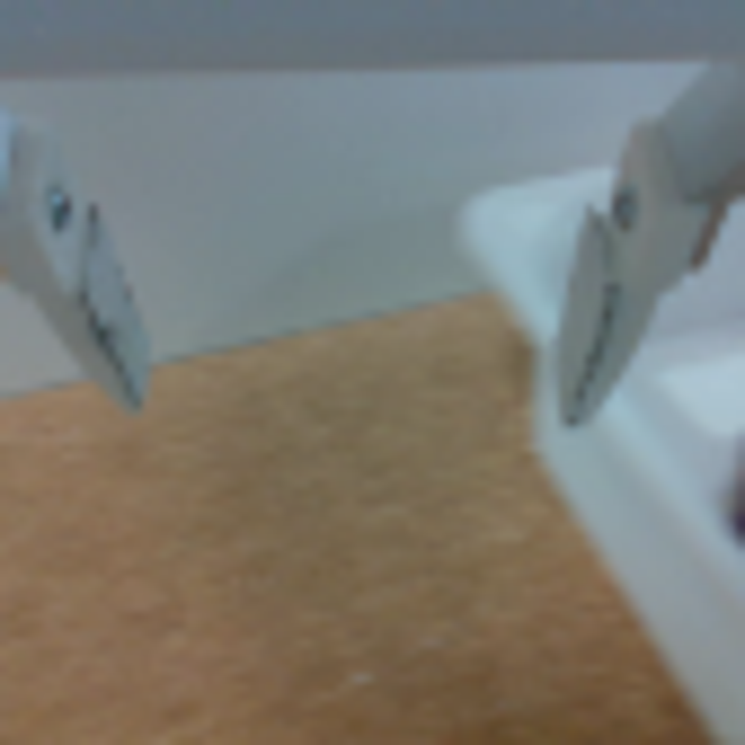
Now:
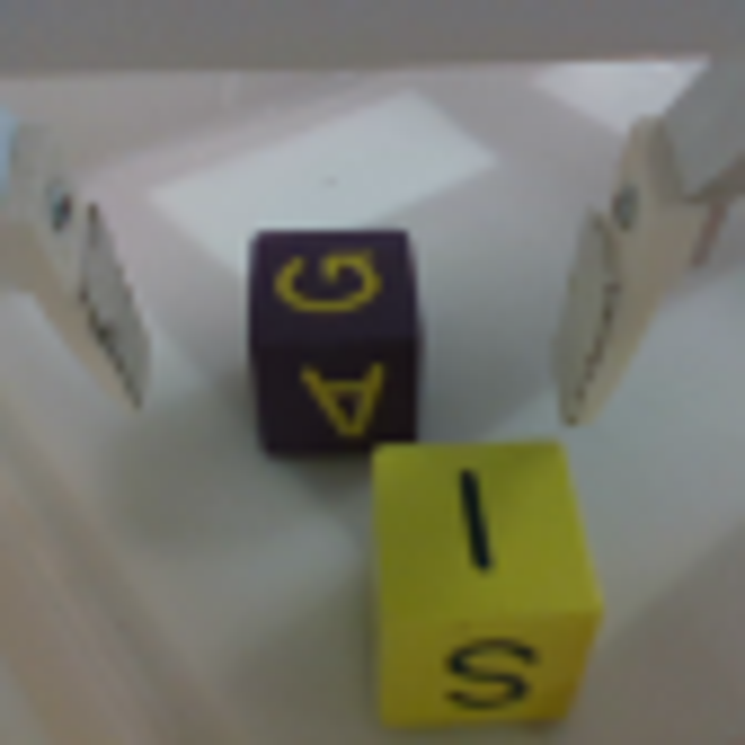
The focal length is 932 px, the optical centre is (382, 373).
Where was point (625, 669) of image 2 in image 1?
out of view
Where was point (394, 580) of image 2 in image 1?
out of view
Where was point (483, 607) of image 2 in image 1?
out of view
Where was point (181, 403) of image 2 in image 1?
[692, 504]
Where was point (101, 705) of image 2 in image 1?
[669, 644]
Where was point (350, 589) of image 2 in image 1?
out of view
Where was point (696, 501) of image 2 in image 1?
out of view
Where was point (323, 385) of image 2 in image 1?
out of view
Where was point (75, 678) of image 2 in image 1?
[654, 628]
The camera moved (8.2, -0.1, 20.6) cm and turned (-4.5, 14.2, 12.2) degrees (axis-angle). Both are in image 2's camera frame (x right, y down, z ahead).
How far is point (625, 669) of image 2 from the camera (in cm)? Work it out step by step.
Match in image 1: out of view, so can't triangulate
Estimated depth ≈ 17.2 cm
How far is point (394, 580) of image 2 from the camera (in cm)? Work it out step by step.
Match in image 1: out of view, so can't triangulate
Estimated depth ≈ 14.4 cm
